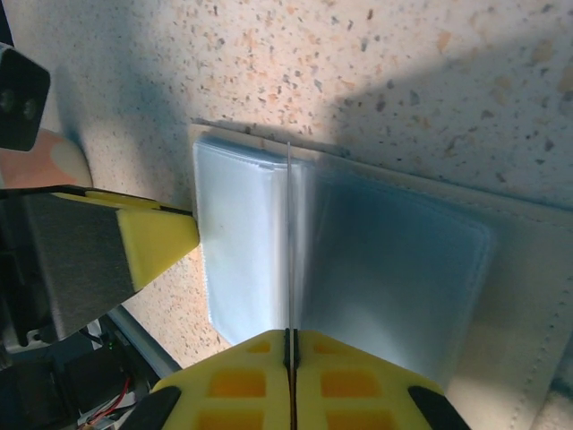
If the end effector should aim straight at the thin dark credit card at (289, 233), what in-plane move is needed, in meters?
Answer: Left by 0.001 meters, up by 0.013 meters
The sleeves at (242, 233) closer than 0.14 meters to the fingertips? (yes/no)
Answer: Yes
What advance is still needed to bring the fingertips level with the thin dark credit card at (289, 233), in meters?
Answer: About 0.041 meters
